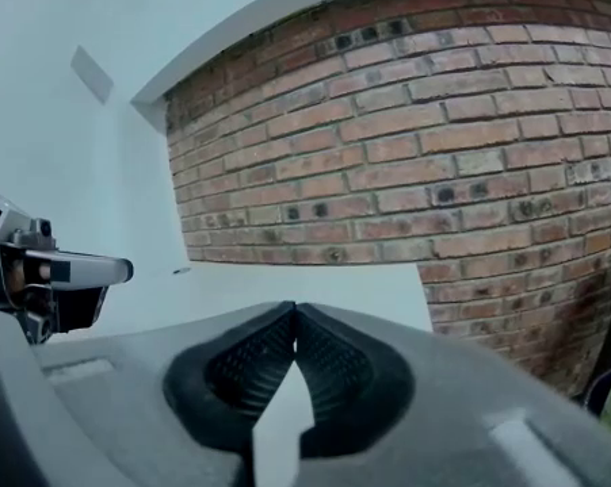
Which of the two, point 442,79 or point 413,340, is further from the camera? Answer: I'd go with point 442,79.
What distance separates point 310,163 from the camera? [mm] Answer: Around 487 millimeters.
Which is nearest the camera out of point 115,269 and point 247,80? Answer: Point 115,269 is nearer the lens.
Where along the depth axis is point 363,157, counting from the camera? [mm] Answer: That's 439 millimeters.
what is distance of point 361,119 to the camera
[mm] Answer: 412 millimeters or so.
